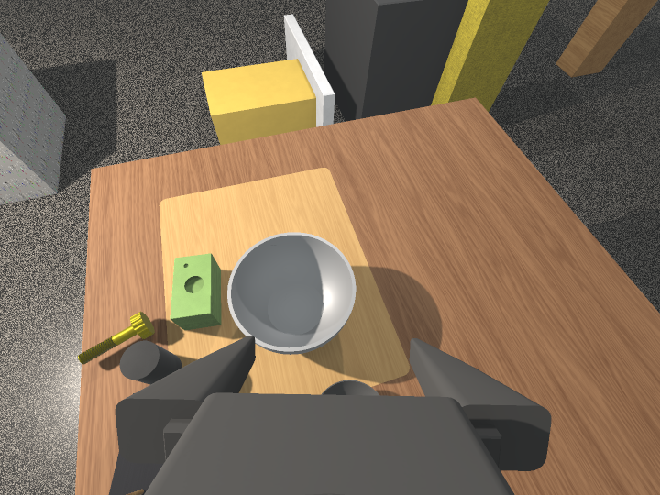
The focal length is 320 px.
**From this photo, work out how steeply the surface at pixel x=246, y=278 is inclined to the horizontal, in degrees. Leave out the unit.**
74

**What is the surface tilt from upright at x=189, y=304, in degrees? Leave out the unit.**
90

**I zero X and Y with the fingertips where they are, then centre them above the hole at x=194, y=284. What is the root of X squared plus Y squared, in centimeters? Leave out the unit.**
23.8

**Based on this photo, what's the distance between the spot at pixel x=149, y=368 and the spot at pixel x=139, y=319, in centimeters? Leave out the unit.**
9.6

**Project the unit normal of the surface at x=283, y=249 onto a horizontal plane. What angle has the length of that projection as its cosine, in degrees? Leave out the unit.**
15

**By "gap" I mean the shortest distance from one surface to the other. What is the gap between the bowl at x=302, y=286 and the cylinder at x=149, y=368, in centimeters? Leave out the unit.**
9.6

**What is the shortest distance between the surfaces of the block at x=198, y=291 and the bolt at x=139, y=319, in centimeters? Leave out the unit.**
3.9

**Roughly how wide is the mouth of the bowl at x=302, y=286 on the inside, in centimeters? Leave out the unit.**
16.3

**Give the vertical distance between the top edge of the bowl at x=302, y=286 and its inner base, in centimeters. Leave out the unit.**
8.4

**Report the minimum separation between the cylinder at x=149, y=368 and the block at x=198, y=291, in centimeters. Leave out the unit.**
3.6

